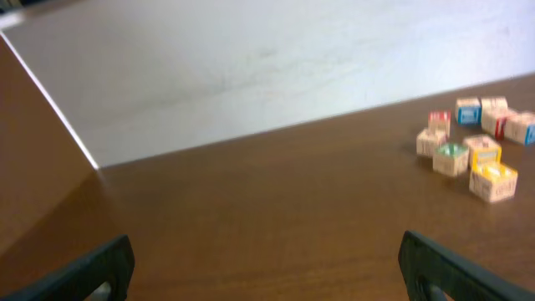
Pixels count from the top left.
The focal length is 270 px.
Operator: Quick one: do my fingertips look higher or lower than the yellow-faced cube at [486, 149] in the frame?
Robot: lower
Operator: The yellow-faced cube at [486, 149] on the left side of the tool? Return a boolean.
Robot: false
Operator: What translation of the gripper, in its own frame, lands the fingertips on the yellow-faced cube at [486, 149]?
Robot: 27 centimetres to the right, 7 centimetres down, 23 centimetres forward
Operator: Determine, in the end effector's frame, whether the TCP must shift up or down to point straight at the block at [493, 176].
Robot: down
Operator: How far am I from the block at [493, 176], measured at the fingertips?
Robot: about 32 centimetres
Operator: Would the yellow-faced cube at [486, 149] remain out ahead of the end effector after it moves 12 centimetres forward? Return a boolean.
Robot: true
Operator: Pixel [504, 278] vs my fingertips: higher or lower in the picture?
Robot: lower
